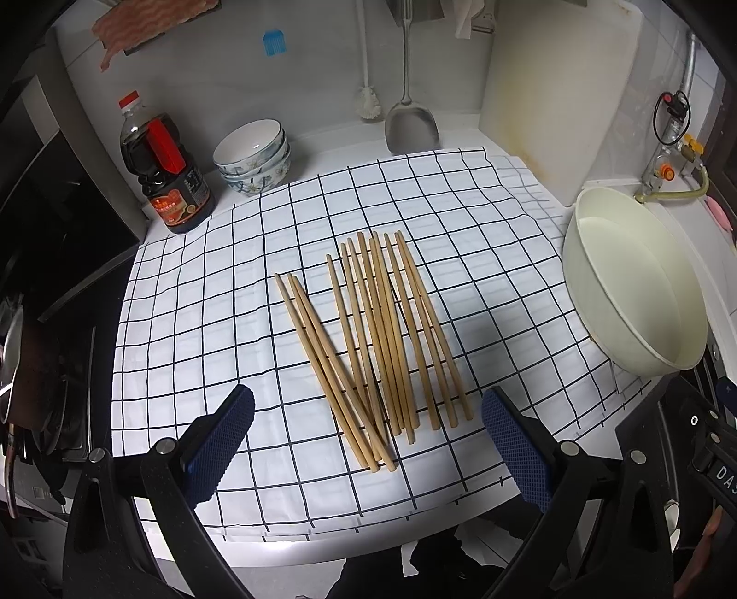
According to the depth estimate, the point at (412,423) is 24.5 cm from the camera.
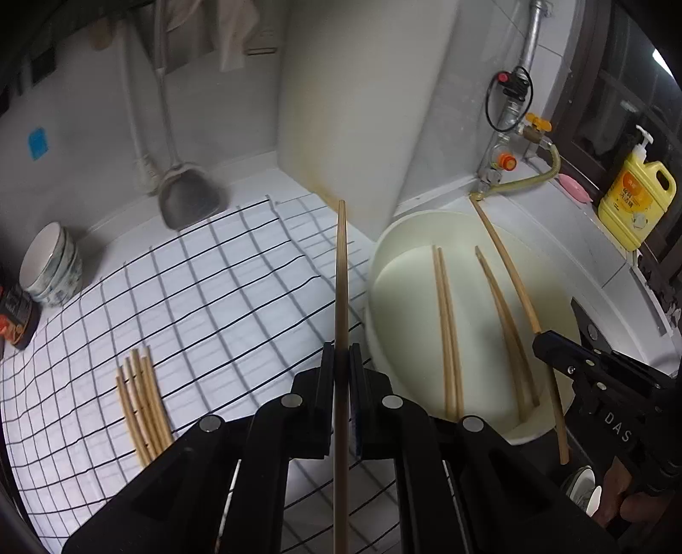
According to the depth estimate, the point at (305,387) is 9.0 cm from the camera.
